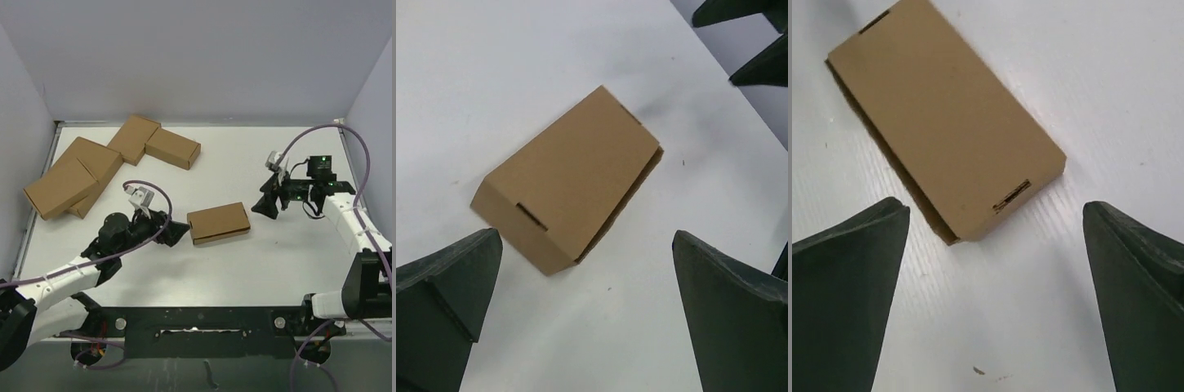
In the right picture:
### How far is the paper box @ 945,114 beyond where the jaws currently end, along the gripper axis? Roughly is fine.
It's 114 mm.

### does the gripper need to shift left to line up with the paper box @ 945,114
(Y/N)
Y.

